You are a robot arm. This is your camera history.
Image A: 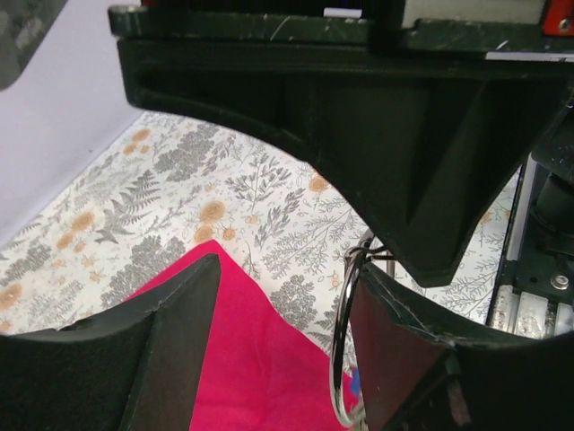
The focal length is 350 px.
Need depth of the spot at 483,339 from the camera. 6.4 centimetres
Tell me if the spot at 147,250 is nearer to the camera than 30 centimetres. No
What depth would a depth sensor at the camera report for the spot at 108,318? 7.9 centimetres
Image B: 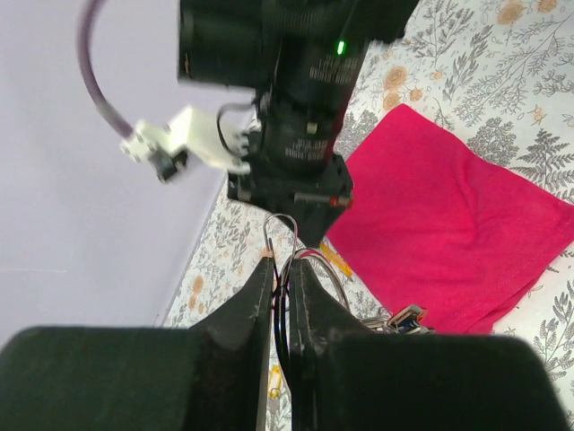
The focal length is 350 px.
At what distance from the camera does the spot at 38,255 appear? 63.8 centimetres
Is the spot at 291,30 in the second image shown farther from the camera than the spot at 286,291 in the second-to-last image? No
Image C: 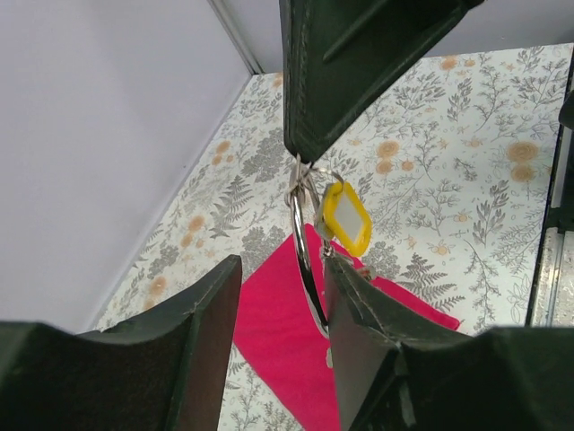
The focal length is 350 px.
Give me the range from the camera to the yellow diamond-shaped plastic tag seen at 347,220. 15.1 centimetres
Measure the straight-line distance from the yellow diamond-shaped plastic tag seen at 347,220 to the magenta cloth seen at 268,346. 40.2 centimetres
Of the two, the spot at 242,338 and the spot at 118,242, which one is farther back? The spot at 118,242
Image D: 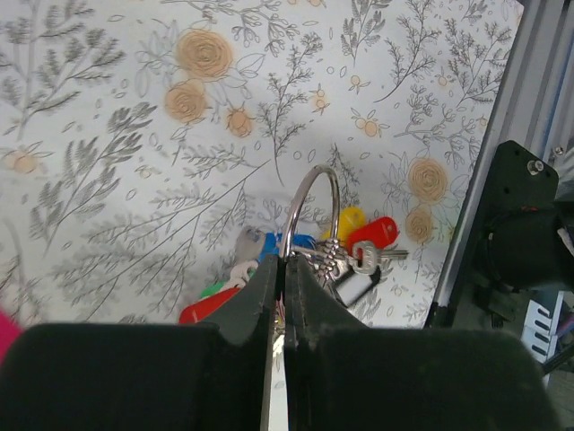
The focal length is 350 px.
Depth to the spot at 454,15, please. 33.1 centimetres
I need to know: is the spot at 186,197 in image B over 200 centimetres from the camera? No
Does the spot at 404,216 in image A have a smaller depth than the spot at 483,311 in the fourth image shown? Yes
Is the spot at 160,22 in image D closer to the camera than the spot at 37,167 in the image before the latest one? Yes
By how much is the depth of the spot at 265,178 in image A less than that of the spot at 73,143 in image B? 9.0 centimetres
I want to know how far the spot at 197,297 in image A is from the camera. 11.4 centimetres
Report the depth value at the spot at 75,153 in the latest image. 21.6 centimetres
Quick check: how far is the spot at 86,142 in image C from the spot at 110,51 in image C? 18.5 centimetres
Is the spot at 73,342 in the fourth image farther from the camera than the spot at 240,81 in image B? No
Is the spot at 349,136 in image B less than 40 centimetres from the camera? No
